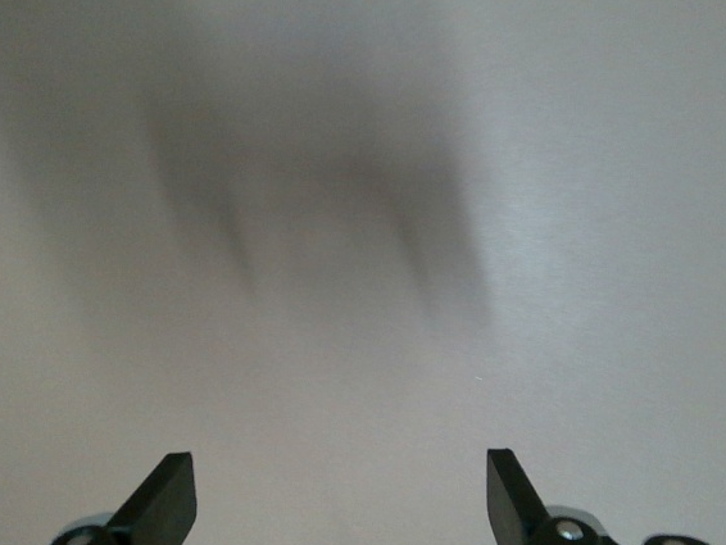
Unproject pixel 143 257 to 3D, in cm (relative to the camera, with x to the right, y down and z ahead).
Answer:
(-12.8, -0.9, 29.2)

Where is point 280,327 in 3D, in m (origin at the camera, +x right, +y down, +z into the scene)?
(-0.047, 0.032, 0.287)

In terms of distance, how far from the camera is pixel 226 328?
29.2 cm

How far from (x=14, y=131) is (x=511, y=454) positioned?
12.37 inches

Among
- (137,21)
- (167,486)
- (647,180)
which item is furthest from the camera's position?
(137,21)

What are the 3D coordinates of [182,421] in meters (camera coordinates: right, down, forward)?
(-0.111, 0.092, 0.308)

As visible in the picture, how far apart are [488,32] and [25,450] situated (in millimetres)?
379

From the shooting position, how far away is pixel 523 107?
0.246m

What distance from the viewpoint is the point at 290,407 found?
296mm

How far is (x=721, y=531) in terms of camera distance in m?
0.271

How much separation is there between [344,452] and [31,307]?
0.696 feet

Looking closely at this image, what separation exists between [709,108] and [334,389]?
24.2 cm

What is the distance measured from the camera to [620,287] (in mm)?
255

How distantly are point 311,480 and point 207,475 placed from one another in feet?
0.220

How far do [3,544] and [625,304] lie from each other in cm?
43.1

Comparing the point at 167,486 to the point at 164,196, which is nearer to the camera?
the point at 167,486

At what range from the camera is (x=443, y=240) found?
26.4 cm

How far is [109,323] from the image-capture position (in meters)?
0.303

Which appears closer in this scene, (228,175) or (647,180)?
(647,180)

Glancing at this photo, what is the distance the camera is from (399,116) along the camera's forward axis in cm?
25.6

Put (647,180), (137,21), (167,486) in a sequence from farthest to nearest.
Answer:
(137,21) > (647,180) > (167,486)

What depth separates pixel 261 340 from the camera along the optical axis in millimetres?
290

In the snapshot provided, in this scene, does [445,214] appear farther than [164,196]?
No
